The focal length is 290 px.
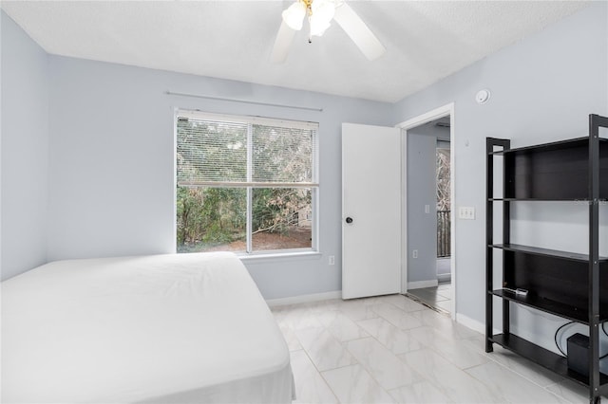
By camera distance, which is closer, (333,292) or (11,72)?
(11,72)

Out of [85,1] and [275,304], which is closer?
[85,1]

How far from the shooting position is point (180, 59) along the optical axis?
2.58 metres

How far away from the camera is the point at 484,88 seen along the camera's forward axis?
2.52m

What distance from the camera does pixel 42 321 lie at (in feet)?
4.00

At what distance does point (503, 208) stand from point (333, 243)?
1728 mm

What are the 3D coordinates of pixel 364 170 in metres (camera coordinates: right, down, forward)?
(0.70, -0.37, 3.41)

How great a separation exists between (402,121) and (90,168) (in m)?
3.30

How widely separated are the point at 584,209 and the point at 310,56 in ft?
7.37

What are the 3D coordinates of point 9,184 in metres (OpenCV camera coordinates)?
(-2.03, -0.12, 2.02)

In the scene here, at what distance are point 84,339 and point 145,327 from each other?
20 centimetres

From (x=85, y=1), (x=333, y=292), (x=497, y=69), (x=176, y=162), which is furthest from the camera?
(x=333, y=292)

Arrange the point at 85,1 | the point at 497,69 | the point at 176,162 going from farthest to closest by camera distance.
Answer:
the point at 176,162, the point at 497,69, the point at 85,1

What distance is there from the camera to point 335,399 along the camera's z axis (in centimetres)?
167

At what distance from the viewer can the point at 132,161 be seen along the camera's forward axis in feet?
8.93

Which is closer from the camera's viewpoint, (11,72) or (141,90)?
(11,72)

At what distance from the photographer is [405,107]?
3.52 m

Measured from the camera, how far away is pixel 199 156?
118 inches

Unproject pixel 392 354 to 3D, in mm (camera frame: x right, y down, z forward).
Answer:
(654, 1123, 2164)

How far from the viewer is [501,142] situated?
227 cm

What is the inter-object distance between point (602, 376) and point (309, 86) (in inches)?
125

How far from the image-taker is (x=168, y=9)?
6.29ft

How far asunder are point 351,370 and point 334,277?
1.50 metres
